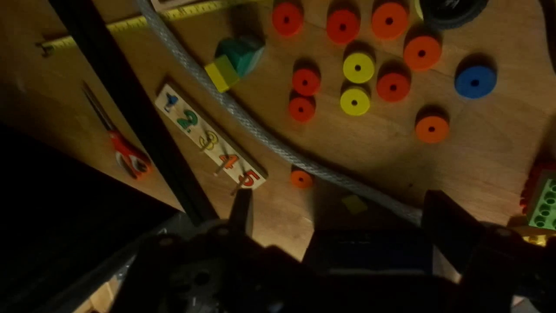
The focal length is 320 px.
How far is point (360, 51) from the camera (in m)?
0.36
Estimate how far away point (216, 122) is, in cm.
51.2
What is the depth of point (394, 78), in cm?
35.6
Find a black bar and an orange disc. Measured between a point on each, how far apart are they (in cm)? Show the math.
Black bar: pixel (139, 113), depth ≈ 54.0 cm
Orange disc: pixel (296, 182), depth ≈ 50.7 cm
Gap across the image ≈ 28.9 cm
Depth gap = 54.0 - 50.7 = 3.3 cm
Total distance = sqrt(gap across the image^2 + depth gap^2) = sqrt(28.9^2 + 3.3^2) = 29.1 cm
